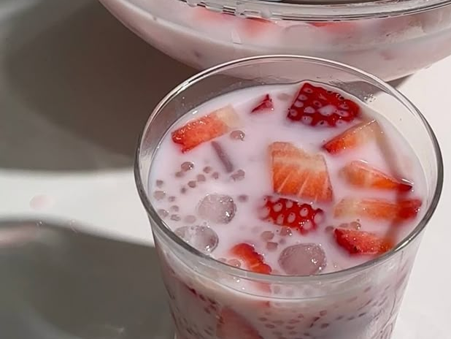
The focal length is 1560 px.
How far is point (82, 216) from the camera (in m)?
0.544
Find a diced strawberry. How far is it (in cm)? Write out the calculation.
Pixel: (373, 177)
Endpoints: (341, 169), (411, 188)
Size in pixels = √((411 - 341)² + (188 - 169)²) = 73 px
Physical size ≈ 2.2 cm
Distance from the camera = focal length × physical size / size in pixels = 1560 × 2.2 / 73 = 47.0 cm
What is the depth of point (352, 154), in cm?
47.8
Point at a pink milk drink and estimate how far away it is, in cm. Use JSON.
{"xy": [285, 231], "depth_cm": 45.6}
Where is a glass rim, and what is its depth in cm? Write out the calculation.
Pixel: (279, 277)
Endpoints: (134, 169), (442, 180)
Size in pixels = √((442 - 134)² + (180 - 169)²) = 308 px
Physical size ≈ 8.7 cm
Distance from the camera = focal length × physical size / size in pixels = 1560 × 8.7 / 308 = 44.1 cm
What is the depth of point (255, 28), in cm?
51.5
